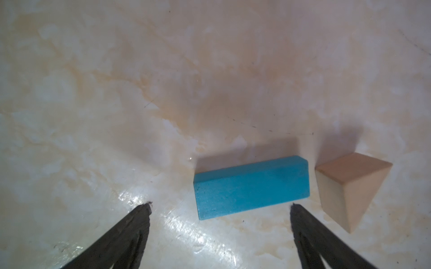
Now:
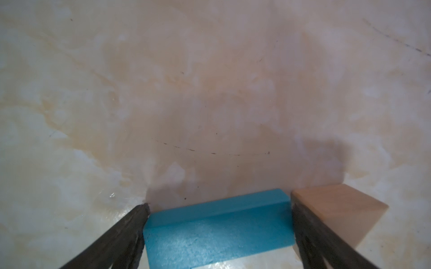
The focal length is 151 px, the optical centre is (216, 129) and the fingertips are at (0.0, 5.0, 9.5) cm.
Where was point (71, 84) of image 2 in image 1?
[165, 65]
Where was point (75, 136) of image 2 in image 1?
[164, 108]
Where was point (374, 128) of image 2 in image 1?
[396, 120]
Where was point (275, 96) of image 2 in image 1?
[323, 88]
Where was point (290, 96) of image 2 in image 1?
[334, 89]
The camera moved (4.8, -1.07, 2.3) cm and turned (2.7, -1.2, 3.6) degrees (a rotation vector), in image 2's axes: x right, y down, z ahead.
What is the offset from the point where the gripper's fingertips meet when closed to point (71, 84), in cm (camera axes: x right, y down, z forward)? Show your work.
In image 1: (165, 65)
Lens distortion: small
Without the rotation = (165, 65) rotated by (-2.7, 1.2, -3.6) degrees = (166, 77)
Disparity in x = 166 - 71 = 95 px
Pixels from centre = 166 - 216 = -50 px
Depth = (focal length * move right - pixels from centre * move ahead) / disparity = (151 * 4.8 - (-50) * 2.3) / 95 = (724.8 - (-115)) / 95 = 839.8 / 95 = 8.8 cm
Right of the camera ≈ -8.6 cm
Down from the camera ≈ -2.5 cm
From the fingertips = (right, down, depth) - fingertips = (-8.6, -2.5, 8.8) - (0.0, 5.0, 9.5) = (-8.6, -7.5, -0.7) cm
Between the fingers? no
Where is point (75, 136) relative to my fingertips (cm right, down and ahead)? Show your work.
In image 1: (164, 108)
Lens distortion: small
Without the rotation = (164, 108) rotated by (-2.7, 1.2, -3.6) degrees = (167, 118)
Disparity in x = 167 - 75 = 92 px
Pixels from centre = 167 - 216 = -49 px
Depth = (focal length * move right - pixels from centre * move ahead) / disparity = (151 * 4.8 - (-49) * 2.3) / 92 = (724.8 - (-112.7)) / 92 = 837.5 / 92 = 9.1 cm
Right of the camera = (x - centre x) * depth / focal length = (75 - 216) * 9.1 / 151 = -8.5 cm
Down from the camera = (y - centre y) * depth / focal length = (136 - 129) * 9.1 / 151 = 0.4 cm
From the fingertips = (right, down, depth) - fingertips = (-8.5, 0.4, 9.1) - (0.0, 5.0, 9.5) = (-8.5, -4.6, -0.4) cm
Between the fingers? no
